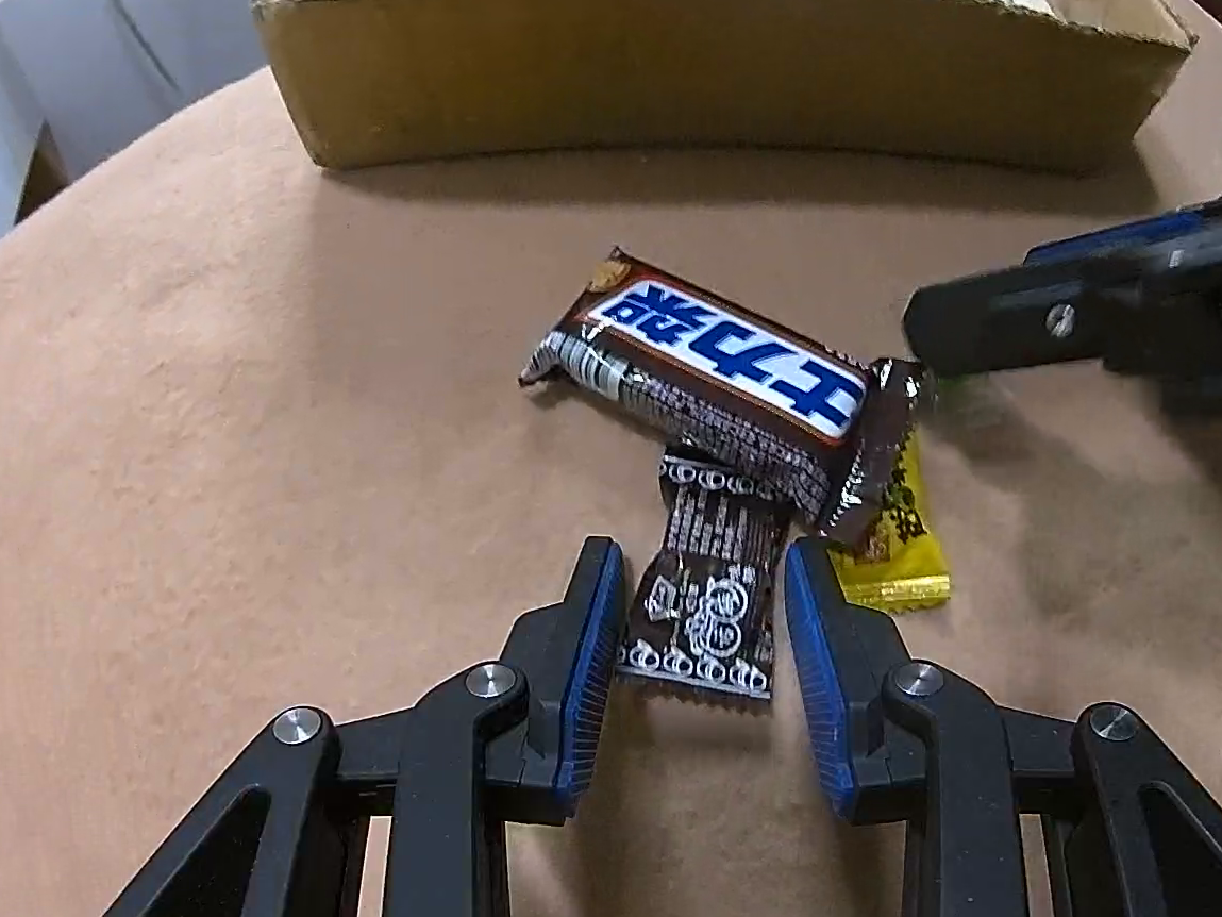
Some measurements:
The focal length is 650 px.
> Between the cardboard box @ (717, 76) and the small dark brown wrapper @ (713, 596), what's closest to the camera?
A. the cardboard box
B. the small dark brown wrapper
B
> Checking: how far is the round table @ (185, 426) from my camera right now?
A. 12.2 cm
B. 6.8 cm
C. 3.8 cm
A
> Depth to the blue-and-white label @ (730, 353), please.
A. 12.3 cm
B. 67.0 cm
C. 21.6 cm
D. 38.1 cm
A
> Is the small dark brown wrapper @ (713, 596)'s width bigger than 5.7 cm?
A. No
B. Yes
A
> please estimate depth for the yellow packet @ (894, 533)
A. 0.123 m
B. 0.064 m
A
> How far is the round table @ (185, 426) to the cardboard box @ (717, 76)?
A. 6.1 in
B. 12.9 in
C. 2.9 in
A
